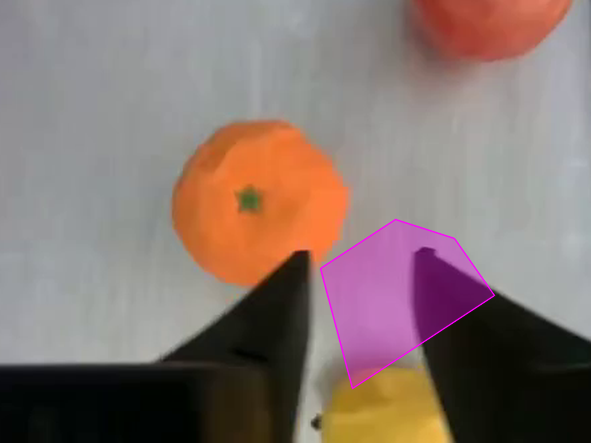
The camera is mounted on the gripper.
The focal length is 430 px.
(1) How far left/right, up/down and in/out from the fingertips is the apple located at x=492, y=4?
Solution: right: 2.1 in, up: 2.7 in, forward: 3.5 in
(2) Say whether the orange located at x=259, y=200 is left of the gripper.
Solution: yep
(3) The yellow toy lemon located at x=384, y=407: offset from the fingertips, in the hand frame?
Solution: right: 0.5 in, down: 3.3 in, forward: 1.5 in
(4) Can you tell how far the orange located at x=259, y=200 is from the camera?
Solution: 6.3 in
